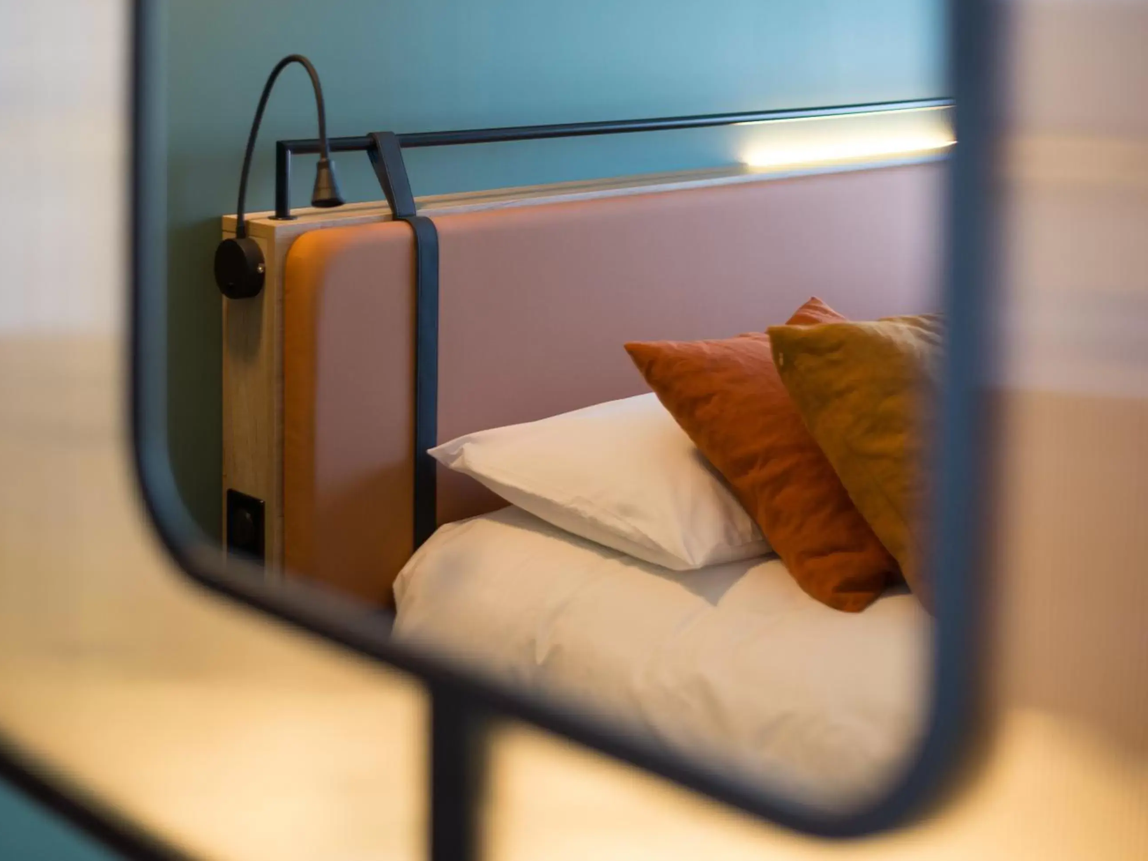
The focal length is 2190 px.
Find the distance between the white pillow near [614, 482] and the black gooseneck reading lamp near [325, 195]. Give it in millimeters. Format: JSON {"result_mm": 580}
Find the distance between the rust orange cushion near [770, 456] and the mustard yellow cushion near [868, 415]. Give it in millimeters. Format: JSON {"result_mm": 205}
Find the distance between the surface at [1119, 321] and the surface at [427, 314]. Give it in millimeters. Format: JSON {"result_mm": 1733}
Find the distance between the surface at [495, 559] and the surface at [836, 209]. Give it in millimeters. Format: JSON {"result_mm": 1185}
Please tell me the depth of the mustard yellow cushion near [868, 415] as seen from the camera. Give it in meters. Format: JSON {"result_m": 2.841}
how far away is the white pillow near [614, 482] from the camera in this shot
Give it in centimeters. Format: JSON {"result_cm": 307.6}
